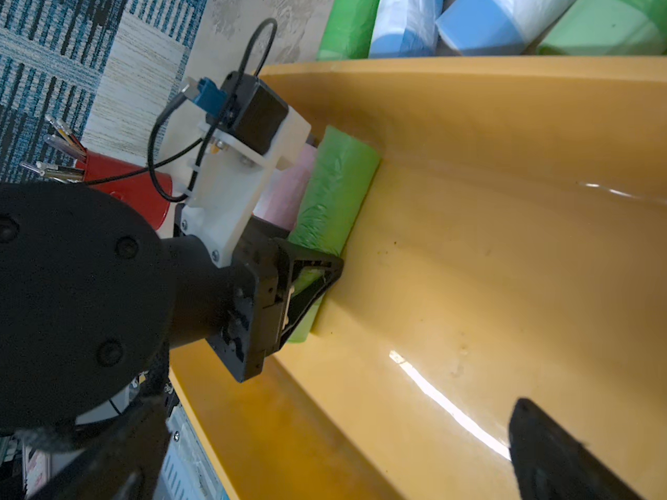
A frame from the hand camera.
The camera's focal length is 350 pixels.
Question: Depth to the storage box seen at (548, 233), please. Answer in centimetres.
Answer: Maybe 18.6cm.

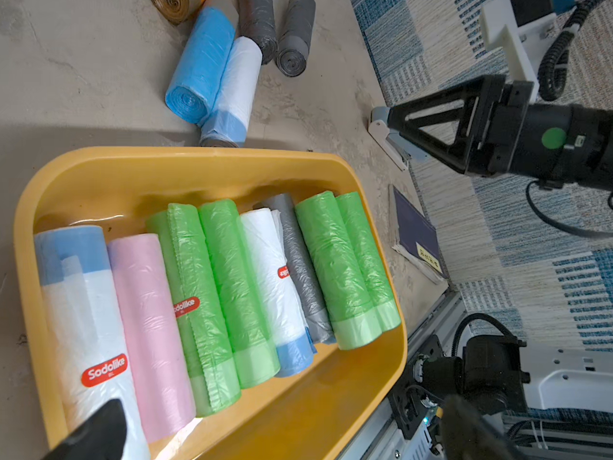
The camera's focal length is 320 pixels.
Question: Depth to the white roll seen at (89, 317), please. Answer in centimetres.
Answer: Maybe 19.2cm.

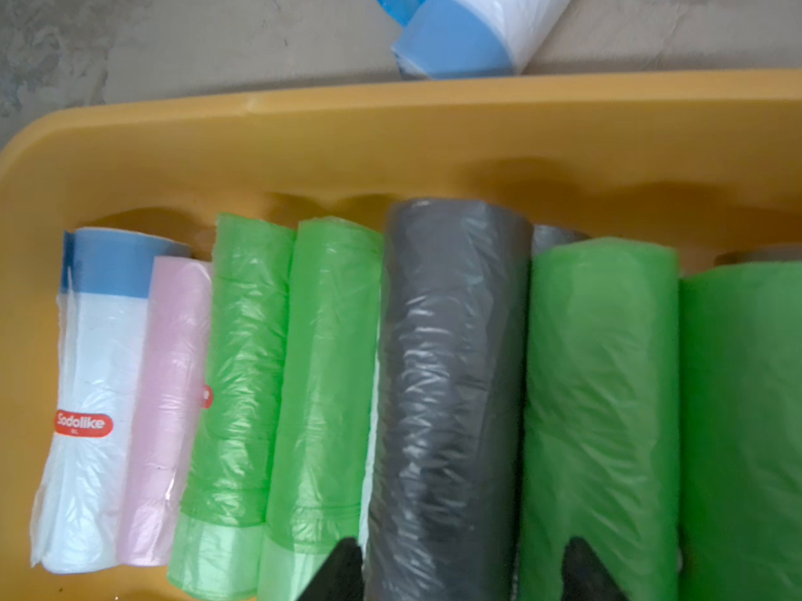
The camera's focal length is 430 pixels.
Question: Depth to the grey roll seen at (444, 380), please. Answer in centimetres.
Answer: Maybe 11.6cm.

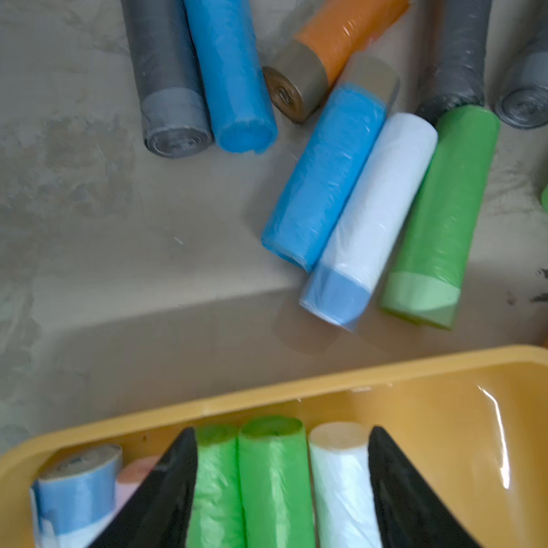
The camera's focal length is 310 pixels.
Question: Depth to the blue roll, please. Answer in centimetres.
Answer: Maybe 21.0cm.

